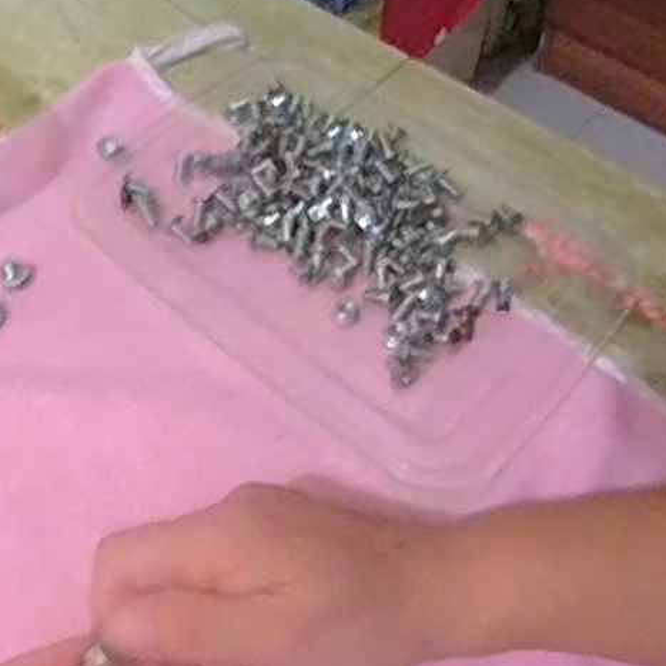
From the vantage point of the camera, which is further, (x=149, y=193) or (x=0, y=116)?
(x=0, y=116)

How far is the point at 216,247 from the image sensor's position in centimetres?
36.8

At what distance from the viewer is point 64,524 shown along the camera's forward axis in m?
0.302

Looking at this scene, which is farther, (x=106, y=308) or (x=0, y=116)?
(x=0, y=116)

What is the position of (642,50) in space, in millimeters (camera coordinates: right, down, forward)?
(554, -507, 1487)

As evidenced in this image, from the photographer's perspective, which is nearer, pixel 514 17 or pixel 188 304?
pixel 188 304

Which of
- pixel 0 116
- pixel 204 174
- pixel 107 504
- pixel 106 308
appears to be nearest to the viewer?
pixel 107 504

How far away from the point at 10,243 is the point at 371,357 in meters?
0.172

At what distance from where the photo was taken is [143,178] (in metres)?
0.387

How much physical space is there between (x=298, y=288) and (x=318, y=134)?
0.088 meters

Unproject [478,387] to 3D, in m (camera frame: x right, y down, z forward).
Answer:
(0.058, 0.022, 0.335)

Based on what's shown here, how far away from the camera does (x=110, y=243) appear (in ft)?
1.214

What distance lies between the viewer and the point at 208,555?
0.239 m

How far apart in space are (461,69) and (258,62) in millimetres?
1509

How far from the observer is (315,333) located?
1.133ft

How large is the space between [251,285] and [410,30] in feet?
2.527

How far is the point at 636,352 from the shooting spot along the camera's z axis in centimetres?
35.2

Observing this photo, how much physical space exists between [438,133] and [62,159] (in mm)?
183

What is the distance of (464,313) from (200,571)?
16.0cm

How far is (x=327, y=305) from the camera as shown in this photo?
1.148 feet

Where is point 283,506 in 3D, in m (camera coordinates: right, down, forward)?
(-0.015, 0.052, 0.251)

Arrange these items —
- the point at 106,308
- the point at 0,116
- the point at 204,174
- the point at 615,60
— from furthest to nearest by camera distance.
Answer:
the point at 615,60 > the point at 0,116 > the point at 204,174 > the point at 106,308

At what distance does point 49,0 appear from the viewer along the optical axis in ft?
1.569
